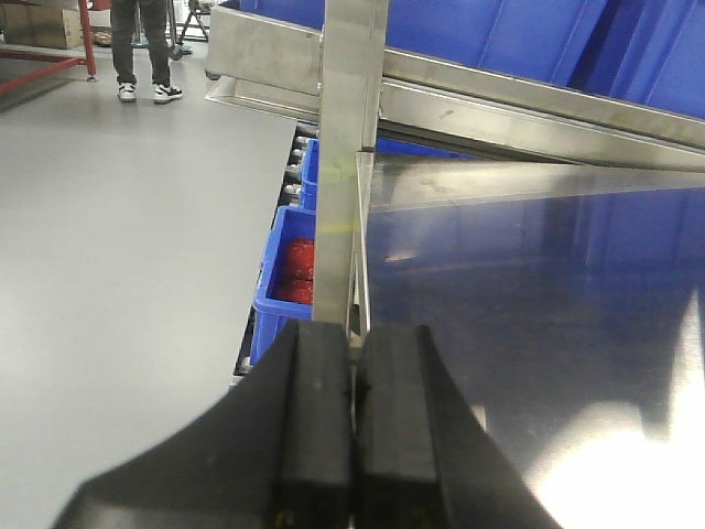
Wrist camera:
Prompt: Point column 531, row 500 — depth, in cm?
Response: 6.8 cm

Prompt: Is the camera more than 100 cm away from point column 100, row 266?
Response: yes

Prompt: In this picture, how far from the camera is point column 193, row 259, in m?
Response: 1.667 m

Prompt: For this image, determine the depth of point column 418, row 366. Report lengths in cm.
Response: 9.8 cm

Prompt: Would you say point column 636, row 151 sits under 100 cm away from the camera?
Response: yes

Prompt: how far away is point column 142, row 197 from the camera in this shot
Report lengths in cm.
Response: 201.3 cm

